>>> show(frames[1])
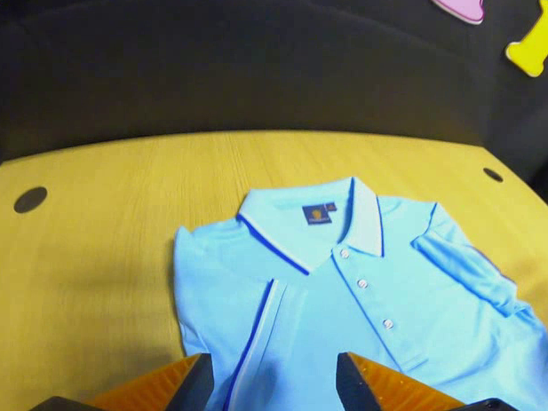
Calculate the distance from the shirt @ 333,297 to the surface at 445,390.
The vector from the shirt @ 333,297 to the surface at 445,390 has a length of 5.6 inches.

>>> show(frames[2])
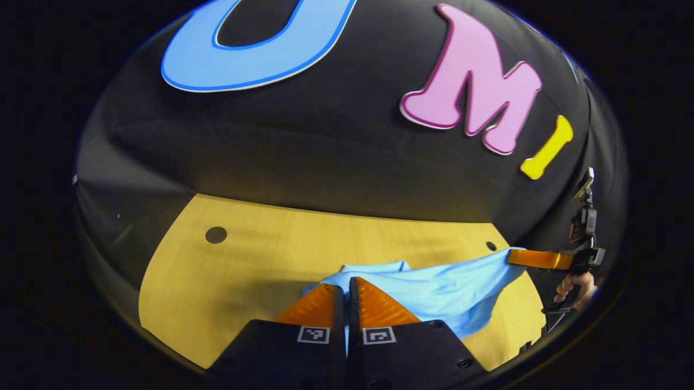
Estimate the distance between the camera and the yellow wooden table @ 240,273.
The distance between the lens and the yellow wooden table @ 240,273 is 11.4 inches.

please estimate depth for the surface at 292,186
The estimated depth of the surface at 292,186 from the camera is 15.3 inches.

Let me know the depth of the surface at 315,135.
The camera sees the surface at 315,135 at a depth of 11.2 inches.

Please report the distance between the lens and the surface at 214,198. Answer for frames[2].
From where the picture was taken, the surface at 214,198 is about 16.9 inches away.

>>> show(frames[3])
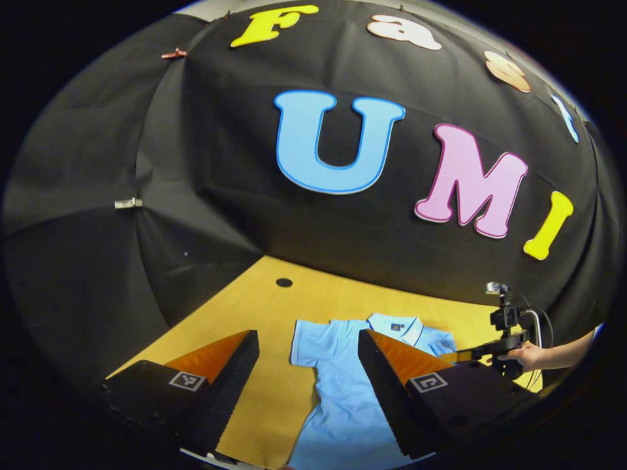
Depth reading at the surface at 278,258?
The photo places the surface at 278,258 at a depth of 30.3 inches.

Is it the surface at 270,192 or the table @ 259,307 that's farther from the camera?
Of the surface at 270,192 and the table @ 259,307, the more distant from the viewpoint is the surface at 270,192.

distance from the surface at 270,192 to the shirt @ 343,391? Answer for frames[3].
Measured point to point, the surface at 270,192 and the shirt @ 343,391 are 23.5 inches apart.

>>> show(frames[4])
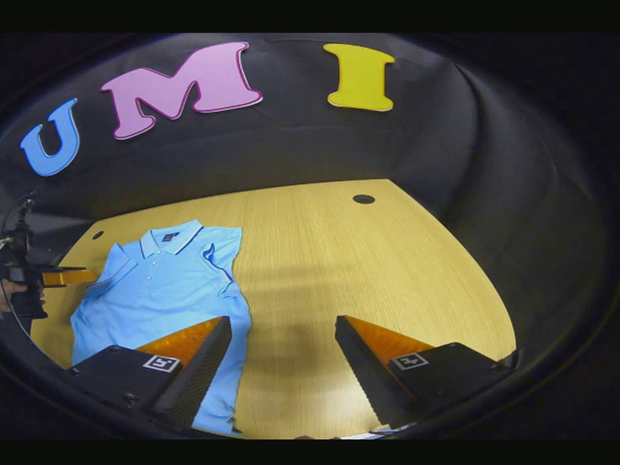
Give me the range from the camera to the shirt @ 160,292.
The z-distance from the camera to the shirt @ 160,292 is 10.4 inches.

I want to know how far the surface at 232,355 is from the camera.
In camera coordinates, the surface at 232,355 has a depth of 7.6 inches.

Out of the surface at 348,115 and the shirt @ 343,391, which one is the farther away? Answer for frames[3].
From the camera's viewpoint, the farther of the surface at 348,115 and the shirt @ 343,391 is the surface at 348,115.

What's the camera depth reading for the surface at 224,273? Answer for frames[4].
The camera is separated from the surface at 224,273 by 12.0 inches.

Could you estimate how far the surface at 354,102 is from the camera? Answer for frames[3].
The surface at 354,102 appears at a camera distance of 16.3 inches.

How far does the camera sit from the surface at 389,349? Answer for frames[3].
Measured from the camera, the surface at 389,349 is 4.2 inches away.

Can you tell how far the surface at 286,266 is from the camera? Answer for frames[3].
From the lens, the surface at 286,266 is about 29.4 inches away.

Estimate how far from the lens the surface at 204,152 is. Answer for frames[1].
The distance between the camera and the surface at 204,152 comes out to 15.9 inches.

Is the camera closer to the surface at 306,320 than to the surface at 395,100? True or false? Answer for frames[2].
True

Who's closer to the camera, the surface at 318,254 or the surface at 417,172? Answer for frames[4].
Of the two, the surface at 318,254 and the surface at 417,172, the one nearest the camera is the surface at 318,254.

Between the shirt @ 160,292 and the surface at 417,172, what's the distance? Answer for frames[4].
The shirt @ 160,292 and the surface at 417,172 sit about 32.6 inches from each other.

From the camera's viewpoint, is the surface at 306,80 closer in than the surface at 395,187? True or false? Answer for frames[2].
True

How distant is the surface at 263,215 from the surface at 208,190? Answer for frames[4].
A string stretched from the surface at 208,190 to the surface at 263,215 would measure 9.5 inches.

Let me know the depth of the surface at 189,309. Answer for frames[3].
From the lens, the surface at 189,309 is about 25.6 inches away.

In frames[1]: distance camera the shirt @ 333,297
The distance between the lens and the shirt @ 333,297 is 9.1 inches.

